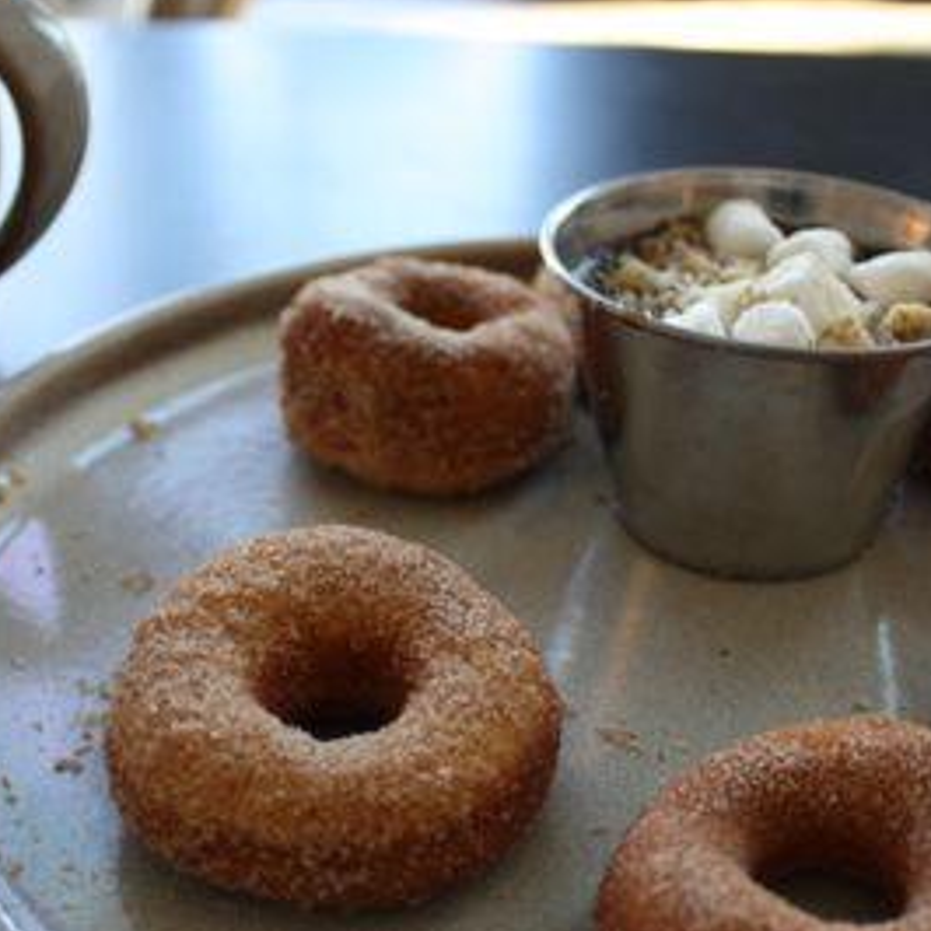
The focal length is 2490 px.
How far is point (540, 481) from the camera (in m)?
0.42
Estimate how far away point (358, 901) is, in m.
0.32
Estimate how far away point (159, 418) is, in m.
0.43
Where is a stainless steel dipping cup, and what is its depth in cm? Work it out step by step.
Location: (761, 404)
Edges: (666, 558), (869, 187)
Apparent size = sqrt((869 - 666)^2 + (558 - 187)^2) = 423 px
Physical size ≈ 6.6 cm
Depth = focal length * physical size / apparent size = 2490 * 6.6 / 423 = 38.9 cm
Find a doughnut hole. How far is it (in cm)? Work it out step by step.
Location: (334, 684)
Edges: (257, 684), (407, 687)
Apparent size = sqrt((407 - 257)^2 + (687 - 684)^2) = 150 px
Physical size ≈ 2.2 cm
Depth = focal length * physical size / apparent size = 2490 * 2.2 / 150 = 36.5 cm
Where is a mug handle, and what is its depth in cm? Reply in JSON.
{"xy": [26, 82], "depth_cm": 38.9}
